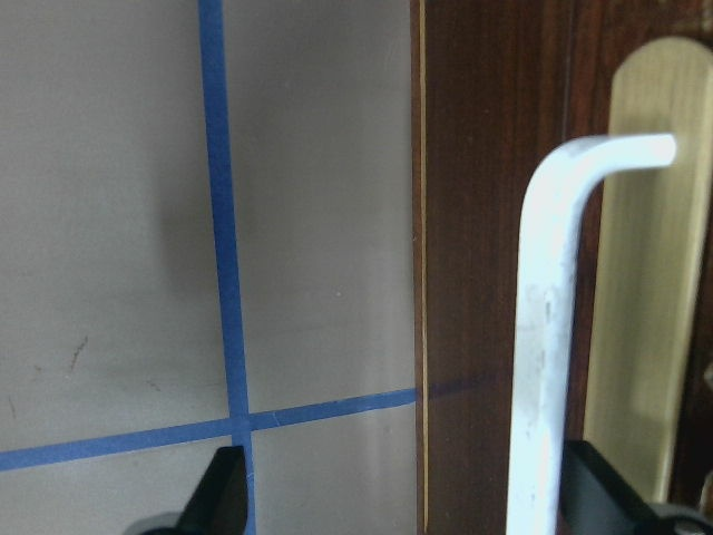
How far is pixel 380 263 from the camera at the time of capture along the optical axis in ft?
0.91

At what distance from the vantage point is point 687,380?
0.12 metres

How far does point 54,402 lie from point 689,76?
0.894ft

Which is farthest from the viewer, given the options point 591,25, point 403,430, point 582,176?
point 403,430

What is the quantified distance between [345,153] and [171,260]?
0.10 metres

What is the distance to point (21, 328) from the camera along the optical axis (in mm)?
231

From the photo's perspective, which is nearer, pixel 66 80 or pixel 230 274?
pixel 66 80

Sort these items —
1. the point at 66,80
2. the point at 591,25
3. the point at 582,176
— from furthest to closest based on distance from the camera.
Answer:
1. the point at 66,80
2. the point at 591,25
3. the point at 582,176

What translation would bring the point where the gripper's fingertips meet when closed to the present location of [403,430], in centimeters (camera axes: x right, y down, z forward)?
(1.4, 3.8, 14.7)

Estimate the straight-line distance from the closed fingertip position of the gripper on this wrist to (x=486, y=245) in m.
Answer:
0.09

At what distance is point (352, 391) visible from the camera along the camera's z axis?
0.951 ft

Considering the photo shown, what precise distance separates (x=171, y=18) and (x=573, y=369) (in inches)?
8.25

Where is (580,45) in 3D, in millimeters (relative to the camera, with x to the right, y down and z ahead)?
(63, -63, 146)

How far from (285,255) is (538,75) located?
14.4 centimetres

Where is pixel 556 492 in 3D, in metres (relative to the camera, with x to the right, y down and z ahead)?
(0.051, 0.058, 0.135)

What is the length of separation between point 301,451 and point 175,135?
0.18 metres

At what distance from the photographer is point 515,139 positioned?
182mm

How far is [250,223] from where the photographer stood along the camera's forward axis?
25.0 cm

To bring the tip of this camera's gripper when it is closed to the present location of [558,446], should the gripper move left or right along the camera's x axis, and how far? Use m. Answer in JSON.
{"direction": "right", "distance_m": 0.038}

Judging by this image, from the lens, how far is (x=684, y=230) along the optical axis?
0.12 meters

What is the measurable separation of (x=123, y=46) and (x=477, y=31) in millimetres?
146

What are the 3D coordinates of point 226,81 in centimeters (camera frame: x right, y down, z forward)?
(-6.0, -8.4, 23.2)

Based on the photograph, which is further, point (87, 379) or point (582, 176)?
point (87, 379)

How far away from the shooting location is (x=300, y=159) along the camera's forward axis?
0.821 feet

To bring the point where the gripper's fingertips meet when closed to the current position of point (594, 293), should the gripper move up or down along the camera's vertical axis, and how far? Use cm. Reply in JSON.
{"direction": "up", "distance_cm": 5.1}

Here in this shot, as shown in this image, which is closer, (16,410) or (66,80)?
(66,80)

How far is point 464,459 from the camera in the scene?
257 millimetres
